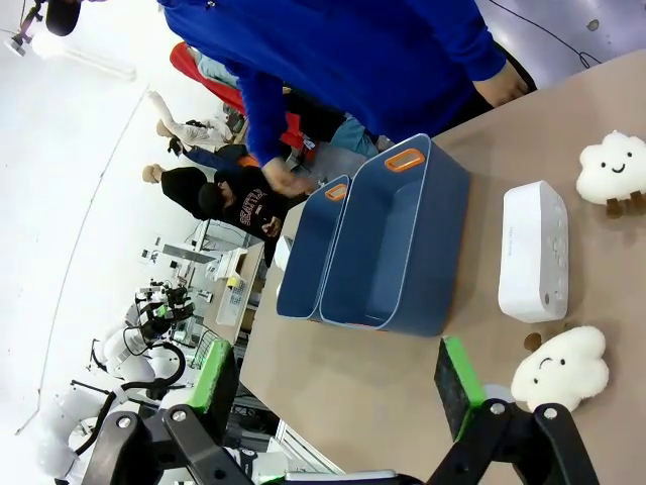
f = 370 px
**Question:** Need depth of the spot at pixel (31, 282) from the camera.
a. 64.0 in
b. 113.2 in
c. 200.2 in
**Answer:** b

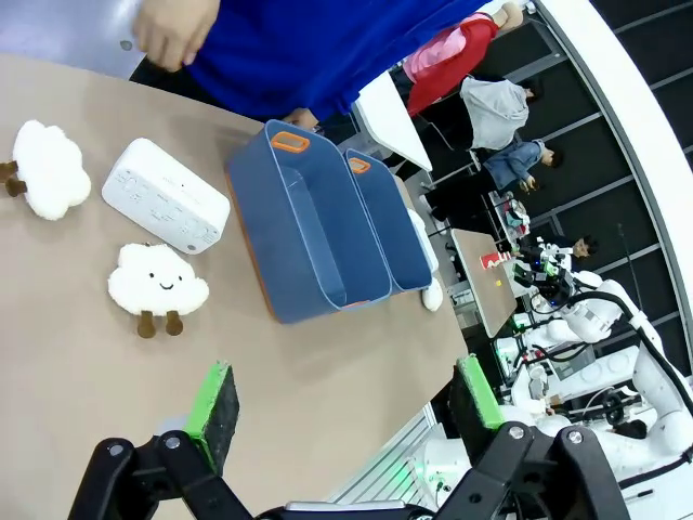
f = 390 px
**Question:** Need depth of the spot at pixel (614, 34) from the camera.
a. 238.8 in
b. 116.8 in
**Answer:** b

